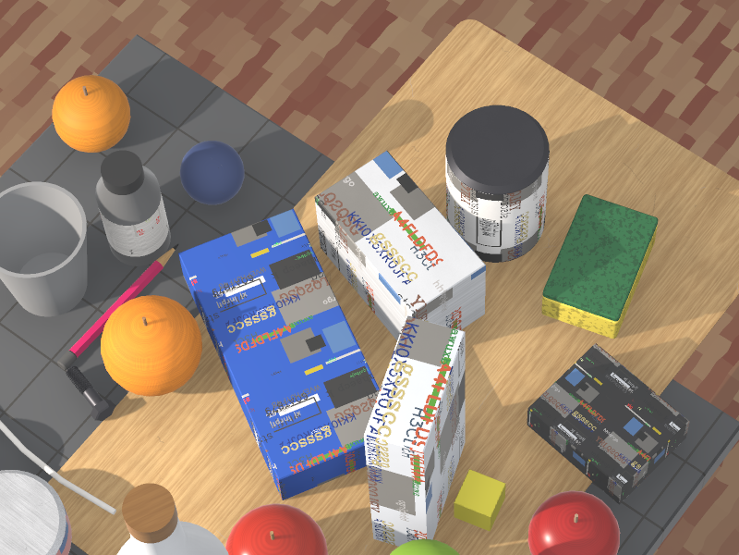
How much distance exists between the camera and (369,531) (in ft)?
5.198

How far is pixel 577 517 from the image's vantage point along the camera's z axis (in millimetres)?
1512

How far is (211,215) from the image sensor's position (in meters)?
1.710

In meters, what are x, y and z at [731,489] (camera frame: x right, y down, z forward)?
(0.389, 0.228, 2.422)

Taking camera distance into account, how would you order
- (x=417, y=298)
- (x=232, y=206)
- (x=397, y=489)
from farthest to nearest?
(x=232, y=206) > (x=417, y=298) > (x=397, y=489)

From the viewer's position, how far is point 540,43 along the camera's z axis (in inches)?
106.27

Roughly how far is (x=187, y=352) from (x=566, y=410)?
27.2cm

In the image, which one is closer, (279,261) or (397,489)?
(397,489)

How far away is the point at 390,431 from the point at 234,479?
0.719 ft

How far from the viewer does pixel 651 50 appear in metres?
2.689

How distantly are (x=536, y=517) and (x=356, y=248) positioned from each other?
23.2cm

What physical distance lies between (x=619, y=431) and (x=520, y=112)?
0.238 m

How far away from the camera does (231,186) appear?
1.684 meters

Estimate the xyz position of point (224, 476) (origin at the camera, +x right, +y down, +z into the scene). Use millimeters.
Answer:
(-104, 142, 1608)

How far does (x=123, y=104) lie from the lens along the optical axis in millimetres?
1712

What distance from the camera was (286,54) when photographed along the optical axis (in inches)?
106.53

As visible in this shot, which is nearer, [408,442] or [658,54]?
[408,442]

